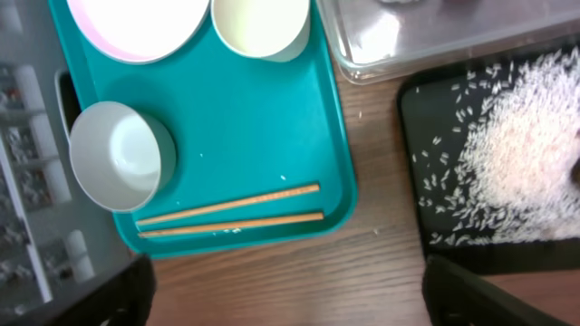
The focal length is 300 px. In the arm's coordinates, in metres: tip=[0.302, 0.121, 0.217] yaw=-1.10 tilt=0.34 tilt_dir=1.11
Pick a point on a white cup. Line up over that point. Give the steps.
White cup: pixel (263, 26)
Where the gripper would land: (332, 162)
Error right in the picture ≈ -0.051 m
Error up in the picture ≈ 0.117 m
Picture right, in the arm's axes = (cos(yaw), sin(yaw)) = (cos(-1.10), sin(-1.10)) = (0.454, -0.891)
Picture up, in the arm's axes = (-sin(yaw), cos(yaw)) = (0.891, 0.454)
Move = error right * picture right + error up * picture up = -0.051 * (0.454, -0.891) + 0.117 * (0.891, 0.454) = (0.081, 0.099) m
Target = tip + move = (0.302, 0.121) + (0.081, 0.099) = (0.383, 0.220) m
Length of the move = sqrt(0.081^2 + 0.099^2) = 0.128 m
Lined up already (within 0.02 m)? 0.128 >= 0.02, so no
